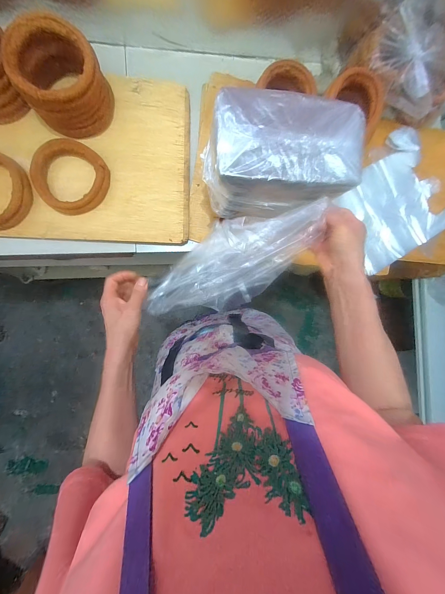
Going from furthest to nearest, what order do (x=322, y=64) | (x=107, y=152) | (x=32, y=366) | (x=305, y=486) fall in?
(x=32, y=366) > (x=322, y=64) > (x=107, y=152) > (x=305, y=486)

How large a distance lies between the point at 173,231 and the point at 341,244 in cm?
40.1

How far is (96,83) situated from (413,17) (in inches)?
27.72

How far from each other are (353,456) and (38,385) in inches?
63.80

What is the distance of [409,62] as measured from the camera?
55.0 centimetres

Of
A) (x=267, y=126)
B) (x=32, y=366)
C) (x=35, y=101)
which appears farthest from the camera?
(x=32, y=366)

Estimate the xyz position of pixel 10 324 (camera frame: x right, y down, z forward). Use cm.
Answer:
(-112.3, 14.6, 125.4)

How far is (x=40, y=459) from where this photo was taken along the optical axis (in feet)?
4.332

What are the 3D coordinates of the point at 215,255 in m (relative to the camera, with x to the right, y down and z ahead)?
(-0.012, -0.069, 0.394)

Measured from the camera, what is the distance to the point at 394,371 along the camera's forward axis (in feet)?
1.029

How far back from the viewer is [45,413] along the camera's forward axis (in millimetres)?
1341

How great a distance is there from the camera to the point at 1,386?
1267 mm

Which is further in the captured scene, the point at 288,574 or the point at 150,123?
the point at 150,123

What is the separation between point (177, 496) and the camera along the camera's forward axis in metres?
0.187

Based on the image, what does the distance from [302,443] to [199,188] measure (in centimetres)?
58.8

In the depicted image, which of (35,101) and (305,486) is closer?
(305,486)

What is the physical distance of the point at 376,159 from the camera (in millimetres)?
685

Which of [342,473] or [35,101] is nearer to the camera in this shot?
[342,473]

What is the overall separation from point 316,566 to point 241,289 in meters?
0.303

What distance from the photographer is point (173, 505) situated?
182 mm

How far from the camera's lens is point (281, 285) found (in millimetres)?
1378

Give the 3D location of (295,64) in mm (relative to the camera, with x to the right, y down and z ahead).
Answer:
(168, -534, 546)

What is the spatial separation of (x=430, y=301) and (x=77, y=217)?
1.339 metres
